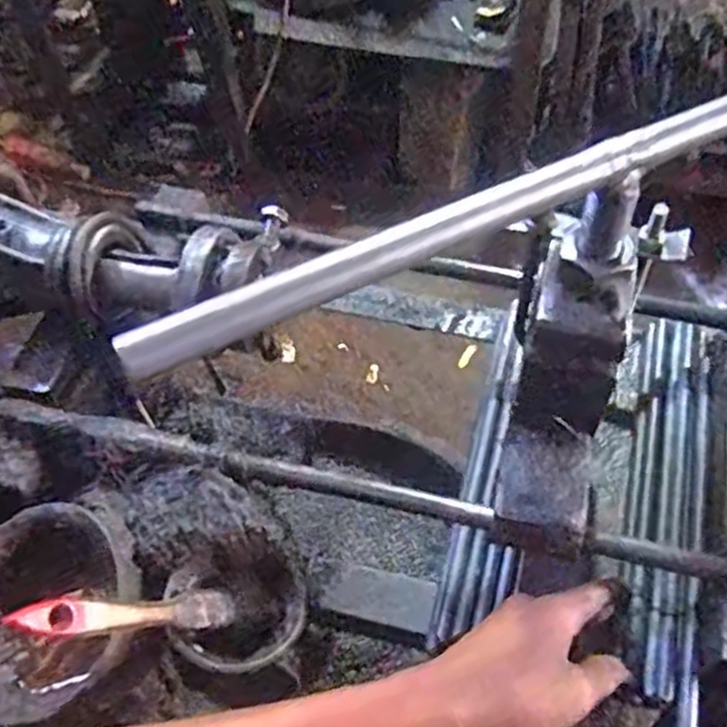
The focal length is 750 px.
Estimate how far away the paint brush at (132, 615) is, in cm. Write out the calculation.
Edges: (0, 621), (236, 606)
Actual size across the line of sight ≈ 13.6 cm
Size in pixels = √((236 - 0)² + (621 - 606)²) = 236 px
Depth = focal length × actual size / size in pixels = 750 × 13.6 / 236 = 43.2 cm
